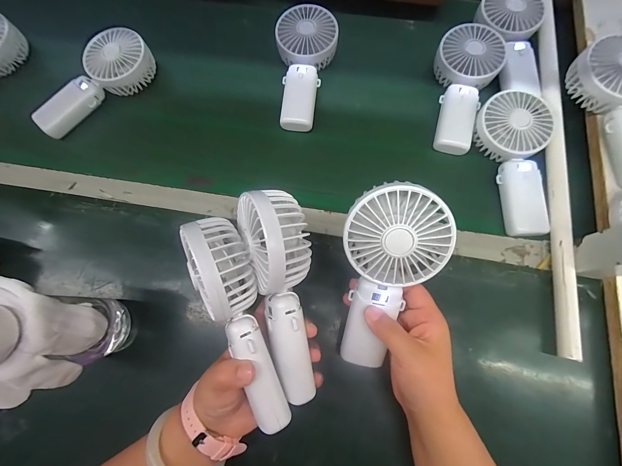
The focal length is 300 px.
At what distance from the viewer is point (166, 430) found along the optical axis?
268mm

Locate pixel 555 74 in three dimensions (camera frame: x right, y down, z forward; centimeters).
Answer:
(32.6, -21.1, 39.7)

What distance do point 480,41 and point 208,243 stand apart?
439 millimetres

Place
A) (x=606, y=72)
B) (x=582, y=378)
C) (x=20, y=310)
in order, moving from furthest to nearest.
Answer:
(x=606, y=72) → (x=582, y=378) → (x=20, y=310)

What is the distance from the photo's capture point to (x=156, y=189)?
39.2 cm

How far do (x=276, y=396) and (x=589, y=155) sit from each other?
466 millimetres

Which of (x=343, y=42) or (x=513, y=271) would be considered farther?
(x=343, y=42)

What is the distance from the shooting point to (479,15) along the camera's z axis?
429mm

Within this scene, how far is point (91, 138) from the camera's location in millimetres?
456

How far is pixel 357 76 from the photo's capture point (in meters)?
0.469

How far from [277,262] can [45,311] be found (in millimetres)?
176

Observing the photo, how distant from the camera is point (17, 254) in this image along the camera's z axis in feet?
1.154

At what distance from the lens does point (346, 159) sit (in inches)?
19.27

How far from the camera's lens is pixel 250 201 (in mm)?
235

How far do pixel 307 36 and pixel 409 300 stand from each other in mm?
379

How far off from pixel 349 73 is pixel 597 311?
0.446 m

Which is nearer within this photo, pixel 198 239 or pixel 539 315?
pixel 198 239

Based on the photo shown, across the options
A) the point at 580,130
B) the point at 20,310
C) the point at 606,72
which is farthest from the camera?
the point at 580,130

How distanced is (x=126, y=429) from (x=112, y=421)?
2.0 cm

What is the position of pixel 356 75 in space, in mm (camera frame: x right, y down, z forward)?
(72, -248, 468)

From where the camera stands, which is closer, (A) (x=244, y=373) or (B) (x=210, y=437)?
(A) (x=244, y=373)

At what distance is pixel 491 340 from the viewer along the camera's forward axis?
1.087ft

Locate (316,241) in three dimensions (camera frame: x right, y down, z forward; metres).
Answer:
(0.007, 0.010, 0.356)
